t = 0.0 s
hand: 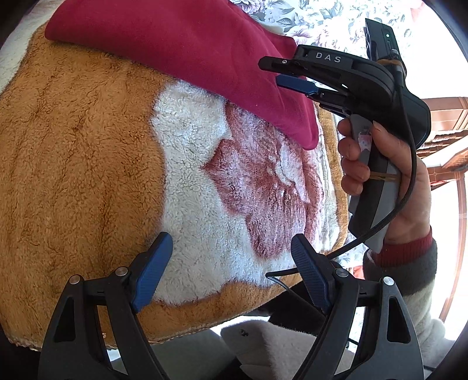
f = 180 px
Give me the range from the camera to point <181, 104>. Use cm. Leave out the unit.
13.6
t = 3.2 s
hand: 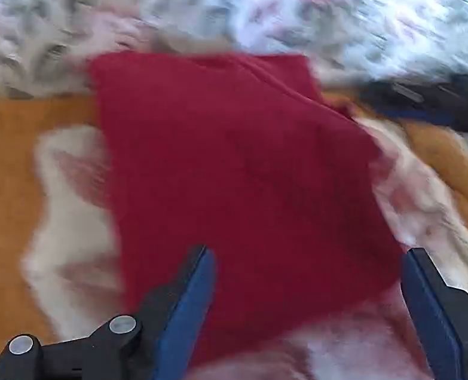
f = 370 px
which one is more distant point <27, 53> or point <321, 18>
point <321, 18>
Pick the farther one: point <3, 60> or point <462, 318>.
point <3, 60>
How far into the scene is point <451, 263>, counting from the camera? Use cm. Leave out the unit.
29.0
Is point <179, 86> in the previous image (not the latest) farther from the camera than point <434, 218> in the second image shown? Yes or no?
No.
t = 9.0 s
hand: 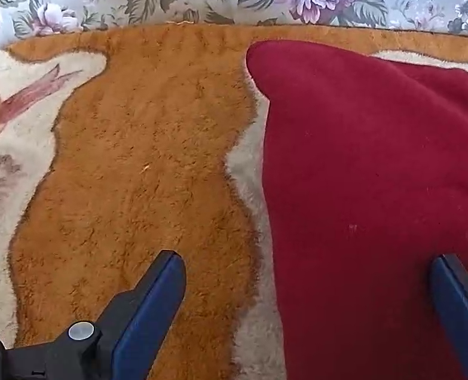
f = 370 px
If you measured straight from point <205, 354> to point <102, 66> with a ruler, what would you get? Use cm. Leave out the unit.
25.2
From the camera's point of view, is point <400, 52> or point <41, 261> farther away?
point <400, 52>
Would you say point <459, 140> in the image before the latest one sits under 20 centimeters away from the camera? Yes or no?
No.
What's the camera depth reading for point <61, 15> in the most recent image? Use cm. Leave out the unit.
32.4
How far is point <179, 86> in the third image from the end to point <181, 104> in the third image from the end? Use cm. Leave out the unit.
1.9
